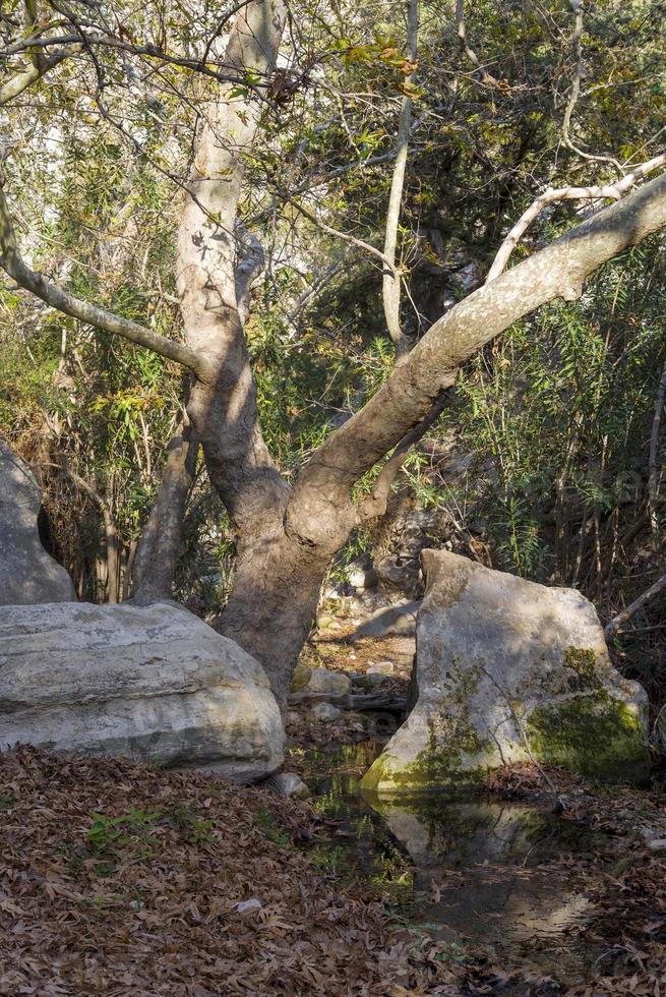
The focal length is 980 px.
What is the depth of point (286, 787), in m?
6.617
